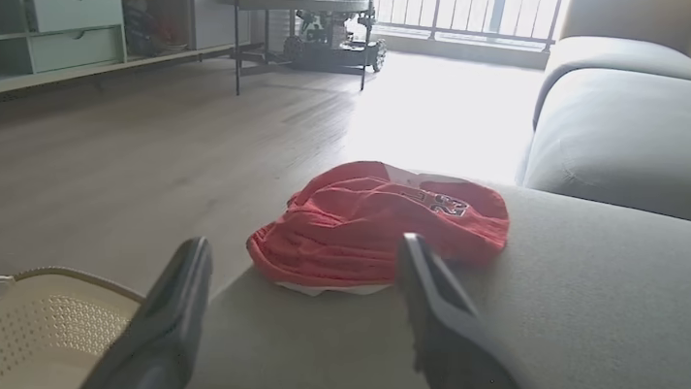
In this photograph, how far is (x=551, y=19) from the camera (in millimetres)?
3405

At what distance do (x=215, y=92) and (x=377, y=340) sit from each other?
84.05 inches

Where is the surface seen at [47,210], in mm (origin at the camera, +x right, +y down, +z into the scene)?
(-768, 44, 1156)

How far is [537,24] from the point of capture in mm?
3450

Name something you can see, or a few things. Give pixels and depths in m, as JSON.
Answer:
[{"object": "table", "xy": [308, 3], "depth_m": 2.275}, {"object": "basket", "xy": [11, 355], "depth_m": 0.685}]

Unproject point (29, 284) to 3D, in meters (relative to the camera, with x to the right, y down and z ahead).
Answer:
(-0.488, 0.141, 0.691)

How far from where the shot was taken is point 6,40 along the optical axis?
63.75 inches

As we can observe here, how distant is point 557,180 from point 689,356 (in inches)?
18.93

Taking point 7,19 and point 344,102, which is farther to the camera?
point 344,102

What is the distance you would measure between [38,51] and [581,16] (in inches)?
101.31

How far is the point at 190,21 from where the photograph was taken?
2.30m

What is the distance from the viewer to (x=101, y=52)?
189.0 cm

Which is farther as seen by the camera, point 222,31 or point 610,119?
point 222,31

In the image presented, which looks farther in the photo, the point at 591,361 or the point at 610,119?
the point at 610,119

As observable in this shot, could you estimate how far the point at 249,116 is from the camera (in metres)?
1.96

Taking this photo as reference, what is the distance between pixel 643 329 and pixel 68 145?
1.69 metres

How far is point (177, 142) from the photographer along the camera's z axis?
5.442 feet

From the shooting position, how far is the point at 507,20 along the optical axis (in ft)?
11.53
